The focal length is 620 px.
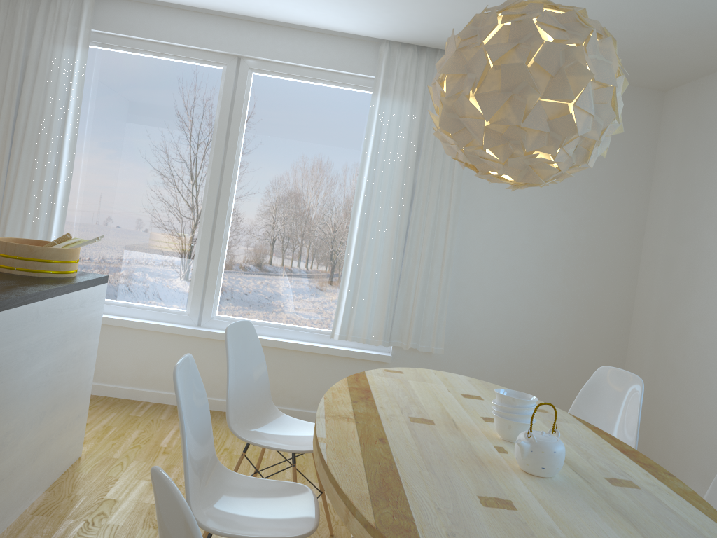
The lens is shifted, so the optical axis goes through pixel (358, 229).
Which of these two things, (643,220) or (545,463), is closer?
(545,463)

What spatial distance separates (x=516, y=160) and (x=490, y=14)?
0.47 metres

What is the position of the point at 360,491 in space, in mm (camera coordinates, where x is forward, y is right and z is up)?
(1545, 6, -652)

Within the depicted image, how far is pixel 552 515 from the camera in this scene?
5.15 ft

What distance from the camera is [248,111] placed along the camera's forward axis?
4387 mm

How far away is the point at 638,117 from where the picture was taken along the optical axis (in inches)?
177

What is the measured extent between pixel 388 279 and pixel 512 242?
0.95m

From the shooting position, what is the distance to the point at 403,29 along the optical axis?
399cm

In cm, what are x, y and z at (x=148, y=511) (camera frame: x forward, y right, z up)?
(276, -93, -125)

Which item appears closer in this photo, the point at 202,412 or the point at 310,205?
the point at 202,412

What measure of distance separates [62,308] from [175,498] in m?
1.95

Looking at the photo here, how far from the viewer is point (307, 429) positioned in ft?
9.09

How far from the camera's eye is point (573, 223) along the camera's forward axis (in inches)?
175

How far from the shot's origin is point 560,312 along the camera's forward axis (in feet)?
14.6

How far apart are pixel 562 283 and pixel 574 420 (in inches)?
79.4

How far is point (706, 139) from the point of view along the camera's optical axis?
3927 millimetres

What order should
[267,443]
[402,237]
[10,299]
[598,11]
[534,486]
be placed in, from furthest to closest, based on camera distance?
1. [402,237]
2. [598,11]
3. [267,443]
4. [10,299]
5. [534,486]

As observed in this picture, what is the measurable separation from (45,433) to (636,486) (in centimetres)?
236

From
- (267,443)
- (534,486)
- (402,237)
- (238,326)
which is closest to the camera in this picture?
(534,486)

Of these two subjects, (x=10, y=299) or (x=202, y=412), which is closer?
(x=202, y=412)

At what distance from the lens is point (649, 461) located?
7.05 ft

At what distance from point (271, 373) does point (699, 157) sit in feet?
10.4

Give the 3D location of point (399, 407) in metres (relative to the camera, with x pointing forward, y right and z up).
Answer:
(2.37, 0.16, -0.68)
